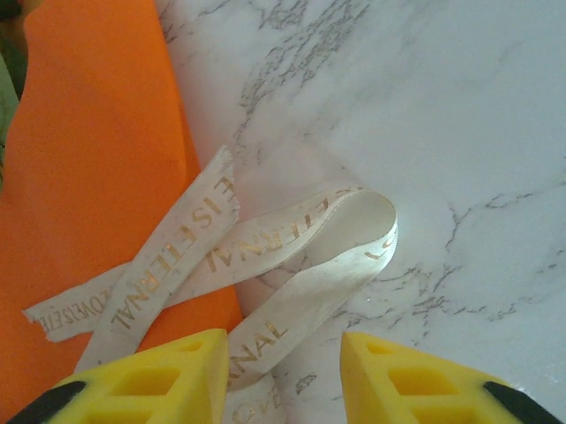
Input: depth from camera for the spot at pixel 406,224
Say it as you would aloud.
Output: fourteen centimetres
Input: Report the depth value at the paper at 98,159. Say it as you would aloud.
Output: sixteen centimetres
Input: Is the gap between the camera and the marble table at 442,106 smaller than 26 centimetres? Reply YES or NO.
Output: YES
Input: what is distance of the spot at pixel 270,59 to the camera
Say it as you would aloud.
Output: sixteen centimetres
